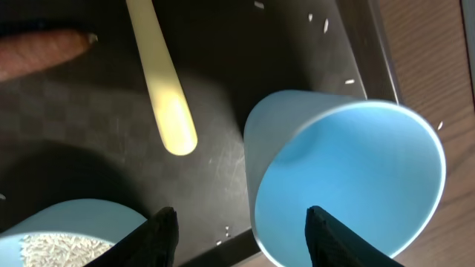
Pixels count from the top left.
Prompt: If this photo were flipped horizontally, left to right, would the carrot be on the left or right side of the cup?
Response: right

Prompt: In image pixels, stepping by dx = x of the carrot minus x of the cup moves you which way, left or right?
Response: left

Prompt: After mirroring the image top-to-bottom, which would appear higher, the carrot or the cup?
Response: the cup

